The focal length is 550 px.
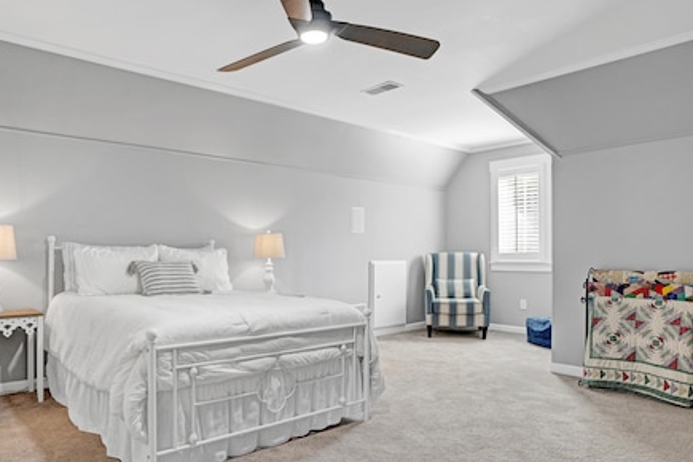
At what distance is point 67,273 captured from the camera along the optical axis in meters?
4.04

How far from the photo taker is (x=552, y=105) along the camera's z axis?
4713 mm

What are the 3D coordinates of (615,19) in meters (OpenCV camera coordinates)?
(1.63, -1.28, 3.57)

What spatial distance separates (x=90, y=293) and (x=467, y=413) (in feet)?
9.32

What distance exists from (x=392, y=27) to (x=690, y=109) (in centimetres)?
232

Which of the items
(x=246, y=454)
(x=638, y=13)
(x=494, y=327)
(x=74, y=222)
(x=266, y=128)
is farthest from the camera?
(x=494, y=327)

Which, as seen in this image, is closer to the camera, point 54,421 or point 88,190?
point 54,421

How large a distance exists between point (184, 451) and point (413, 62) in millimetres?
3223

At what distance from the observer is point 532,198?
7213mm

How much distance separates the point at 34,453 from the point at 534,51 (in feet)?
13.5

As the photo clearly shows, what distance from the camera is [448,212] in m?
8.10

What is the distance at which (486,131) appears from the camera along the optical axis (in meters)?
6.67

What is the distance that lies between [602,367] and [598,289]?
0.64 metres

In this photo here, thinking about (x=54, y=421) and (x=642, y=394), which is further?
(x=642, y=394)

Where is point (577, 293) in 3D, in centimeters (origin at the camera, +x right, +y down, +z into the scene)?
(202, 56, 502)

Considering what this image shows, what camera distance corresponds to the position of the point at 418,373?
4.94 m

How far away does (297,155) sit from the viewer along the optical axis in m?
5.94

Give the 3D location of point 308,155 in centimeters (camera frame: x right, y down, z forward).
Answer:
(-44, -83, 605)

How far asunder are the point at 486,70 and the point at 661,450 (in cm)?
290

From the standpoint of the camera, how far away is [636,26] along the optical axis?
11.9ft

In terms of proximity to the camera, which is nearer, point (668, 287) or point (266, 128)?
point (668, 287)

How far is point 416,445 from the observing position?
123 inches

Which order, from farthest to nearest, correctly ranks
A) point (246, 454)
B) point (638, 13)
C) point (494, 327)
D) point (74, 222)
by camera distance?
point (494, 327) → point (74, 222) → point (638, 13) → point (246, 454)
